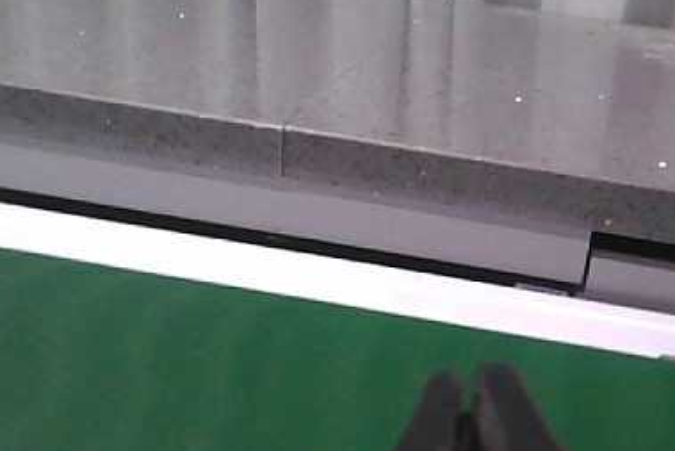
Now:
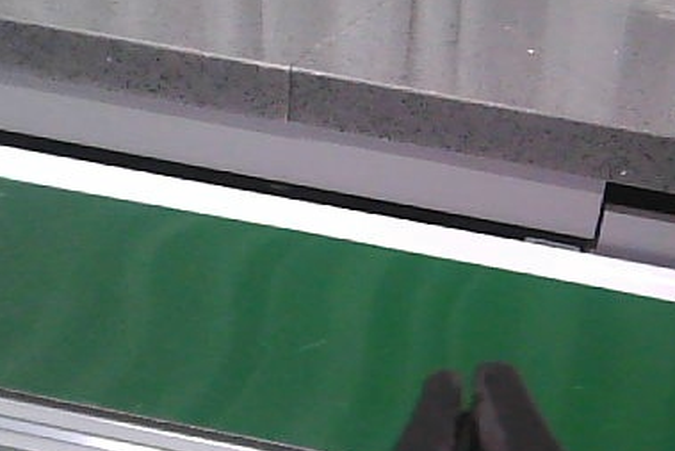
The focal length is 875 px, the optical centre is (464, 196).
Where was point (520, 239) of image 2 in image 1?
[510, 286]
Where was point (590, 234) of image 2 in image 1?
[577, 279]
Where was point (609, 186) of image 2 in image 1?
[595, 234]
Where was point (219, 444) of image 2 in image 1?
out of view
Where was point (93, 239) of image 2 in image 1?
[94, 311]
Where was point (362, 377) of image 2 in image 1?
[352, 447]
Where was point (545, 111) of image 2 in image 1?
[531, 163]
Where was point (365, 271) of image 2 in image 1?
[356, 336]
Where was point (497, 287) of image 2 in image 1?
[483, 349]
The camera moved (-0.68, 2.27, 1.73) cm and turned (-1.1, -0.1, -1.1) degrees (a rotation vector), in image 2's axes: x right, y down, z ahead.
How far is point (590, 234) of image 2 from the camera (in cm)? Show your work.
Match in image 1: (577, 279)
Lens distortion: small
Corrected for the turn = (577, 279) rotated by (1.1, 0.1, 1.1) degrees = (577, 264)
Disparity in y = 264 - 234 = 30 px
Pixels from centre = 264 - 196 = 68 px
Depth = (focal length · move down - pixels from centre · move ahead) / disparity = (875 · 2.27 - 68 · 1.73) / 30 = (1986.25 - 117.64) / 30 = 1868.61 / 30 = 62.3 cm
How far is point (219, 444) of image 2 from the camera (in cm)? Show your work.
Match in image 1: out of view, so can't triangulate
Depth by eye ≈ 28.8 cm
